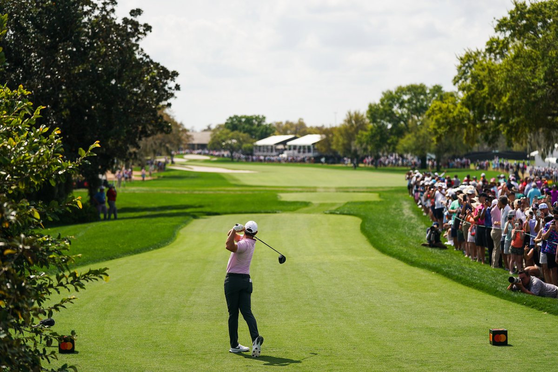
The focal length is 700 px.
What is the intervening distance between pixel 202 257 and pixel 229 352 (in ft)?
40.6

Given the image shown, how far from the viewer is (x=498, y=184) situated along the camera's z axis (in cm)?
3462

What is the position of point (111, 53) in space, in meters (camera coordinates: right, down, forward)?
(-9.49, -7.51, 39.62)

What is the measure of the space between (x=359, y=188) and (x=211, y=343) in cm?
5976

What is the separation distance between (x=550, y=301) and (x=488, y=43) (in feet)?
131

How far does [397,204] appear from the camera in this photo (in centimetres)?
4569

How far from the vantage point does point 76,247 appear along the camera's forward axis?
26578mm

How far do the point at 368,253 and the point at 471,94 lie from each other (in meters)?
31.1

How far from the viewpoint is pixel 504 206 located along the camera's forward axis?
18.5m

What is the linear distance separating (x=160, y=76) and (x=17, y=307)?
40072 millimetres

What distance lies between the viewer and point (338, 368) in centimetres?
963

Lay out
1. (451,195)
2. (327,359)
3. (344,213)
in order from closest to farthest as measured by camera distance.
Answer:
1. (327,359)
2. (451,195)
3. (344,213)

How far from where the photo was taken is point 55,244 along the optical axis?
6301 mm

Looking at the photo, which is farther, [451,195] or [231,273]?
[451,195]

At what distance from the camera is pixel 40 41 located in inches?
1395

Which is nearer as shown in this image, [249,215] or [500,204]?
[500,204]

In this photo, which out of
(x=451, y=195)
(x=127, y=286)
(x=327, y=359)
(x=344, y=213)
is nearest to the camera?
(x=327, y=359)

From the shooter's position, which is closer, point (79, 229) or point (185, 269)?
point (185, 269)

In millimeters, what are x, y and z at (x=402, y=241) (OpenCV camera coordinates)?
(4821, 2152, 27250)

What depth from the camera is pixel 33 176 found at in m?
6.17

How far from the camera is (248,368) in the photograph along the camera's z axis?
9789 mm

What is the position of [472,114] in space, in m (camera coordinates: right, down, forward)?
(15.29, -5.63, 55.09)

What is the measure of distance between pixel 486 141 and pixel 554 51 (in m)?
17.2
